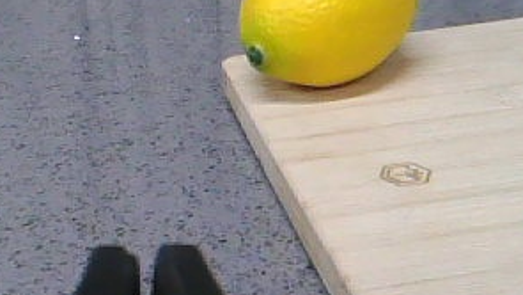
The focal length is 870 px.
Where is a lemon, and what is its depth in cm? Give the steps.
Pixel: (332, 4)
Edges: (241, 6), (417, 6)
Apparent size = 417 - 241 = 176 px
Physical size ≈ 7.5 cm
Distance = focal length * physical size / apparent size = 870 * 7.5 / 176 = 37.1 cm
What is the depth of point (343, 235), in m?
0.27
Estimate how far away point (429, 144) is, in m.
0.32
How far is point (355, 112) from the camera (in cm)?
35.5
